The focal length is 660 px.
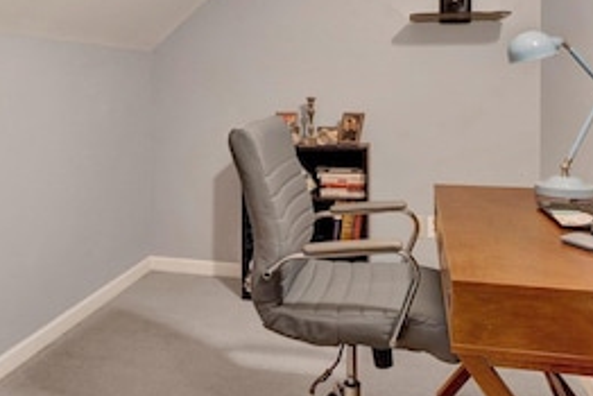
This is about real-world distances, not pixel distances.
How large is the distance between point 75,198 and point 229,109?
46.1 inches

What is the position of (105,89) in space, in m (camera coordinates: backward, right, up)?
(-3.56, -1.07, 0.61)

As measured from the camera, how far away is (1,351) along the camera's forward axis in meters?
2.83

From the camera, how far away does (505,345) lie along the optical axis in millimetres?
1501

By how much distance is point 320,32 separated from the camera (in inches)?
155

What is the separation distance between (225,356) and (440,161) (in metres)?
1.70

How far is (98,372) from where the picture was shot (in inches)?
116

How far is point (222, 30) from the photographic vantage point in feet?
13.2

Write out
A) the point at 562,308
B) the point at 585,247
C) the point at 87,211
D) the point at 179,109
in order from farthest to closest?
the point at 179,109
the point at 87,211
the point at 585,247
the point at 562,308

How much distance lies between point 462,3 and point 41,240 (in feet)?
8.39

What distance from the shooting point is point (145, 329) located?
343 centimetres

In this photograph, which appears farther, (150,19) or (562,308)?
(150,19)

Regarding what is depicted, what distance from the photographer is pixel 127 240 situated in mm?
4033

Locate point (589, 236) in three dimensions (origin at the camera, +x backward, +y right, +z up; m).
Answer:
(-1.81, 0.74, -0.08)

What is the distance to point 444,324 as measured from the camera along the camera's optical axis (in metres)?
2.06

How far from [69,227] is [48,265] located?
24 cm

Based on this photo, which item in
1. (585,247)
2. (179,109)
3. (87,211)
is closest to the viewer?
(585,247)

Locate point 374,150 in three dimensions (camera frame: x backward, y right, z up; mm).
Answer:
(-4020, 451, 300)

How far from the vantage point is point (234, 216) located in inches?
166

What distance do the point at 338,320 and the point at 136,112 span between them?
237 centimetres

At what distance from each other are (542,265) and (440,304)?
2.02 feet

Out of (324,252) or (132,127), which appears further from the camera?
(132,127)

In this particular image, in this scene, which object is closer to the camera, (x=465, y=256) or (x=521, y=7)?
(x=465, y=256)
